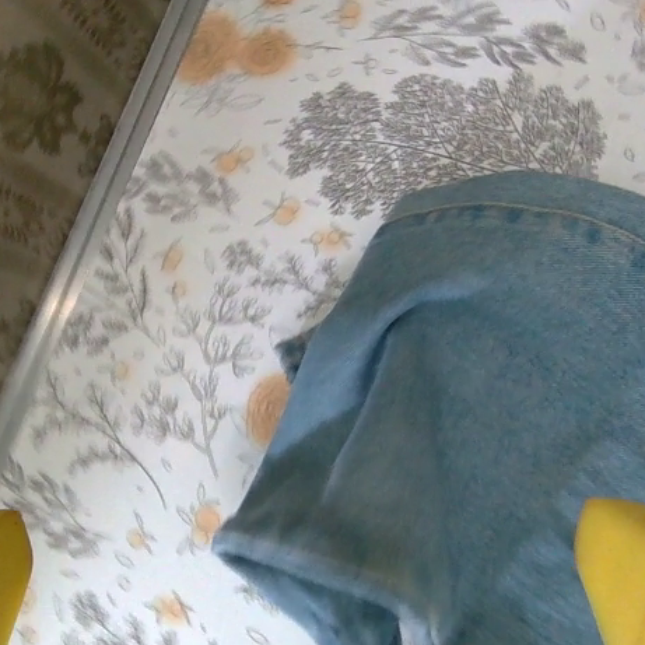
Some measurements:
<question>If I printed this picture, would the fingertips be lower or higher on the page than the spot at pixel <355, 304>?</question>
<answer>In the picture, the fingertips appear lower than the spot at pixel <355, 304>.</answer>
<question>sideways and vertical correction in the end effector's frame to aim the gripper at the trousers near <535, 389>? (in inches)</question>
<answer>Shift 4.1 in right and 2.0 in down.</answer>
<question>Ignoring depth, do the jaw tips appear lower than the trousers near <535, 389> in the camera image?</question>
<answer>Yes.</answer>
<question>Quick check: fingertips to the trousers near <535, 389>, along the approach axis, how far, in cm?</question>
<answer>12.9 cm forward.</answer>
